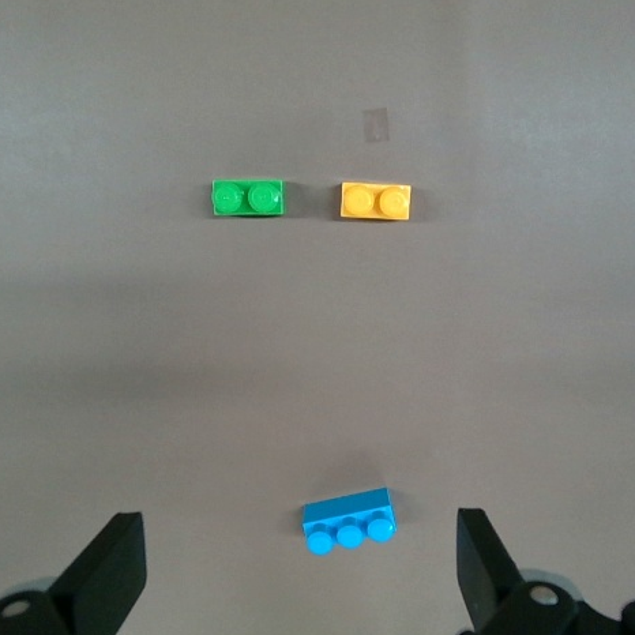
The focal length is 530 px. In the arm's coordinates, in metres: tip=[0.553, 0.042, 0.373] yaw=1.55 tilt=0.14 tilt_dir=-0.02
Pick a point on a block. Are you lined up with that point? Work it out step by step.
Block: at (342, 519)
Where the gripper would land: (326, 295)
Gap right in the image ≈ 0.013 m
Gap up in the image ≈ -0.229 m
Image right, in the arm's axes = (cos(yaw), sin(yaw)) = (cos(1.55), sin(1.55)) = (0.021, 1.000)
Image up, in the arm's axes = (-sin(yaw), cos(yaw)) = (-1.000, 0.021)
Move = gap right · image right + gap up · image up = 0.013 · (0.021, 1.000) + (-0.229) · (-1.000, 0.021) = (0.229, 0.008) m
Target = tip + move = (0.553, 0.042) + (0.229, 0.008) = (0.782, 0.050) m
Length of the move = √(0.229² + 0.008²) = 0.229 m
Lined up (within 0.02 m)? 0.229 ≥ 0.02, so no
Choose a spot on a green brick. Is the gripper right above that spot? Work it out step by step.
Green brick: at (237, 198)
Where the gripper would land: (326, 295)
Gap right in the image ≈ -0.075 m
Gap up in the image ≈ 0.097 m
Image right, in the arm's axes = (cos(yaw), sin(yaw)) = (cos(1.55), sin(1.55)) = (0.021, 1.000)
Image up, in the arm's axes = (-sin(yaw), cos(yaw)) = (-1.000, 0.021)
Move = gap right · image right + gap up · image up = -0.075 · (0.021, 1.000) + 0.097 · (-1.000, 0.021) = (-0.099, -0.073) m
Target = tip + move = (0.553, 0.042) + (-0.099, -0.073) = (0.454, -0.031) m
Length of the move = √((-0.099)² + (-0.073)²) = 0.123 m
Lined up (within 0.02 m)? 0.123 ≥ 0.02, so no
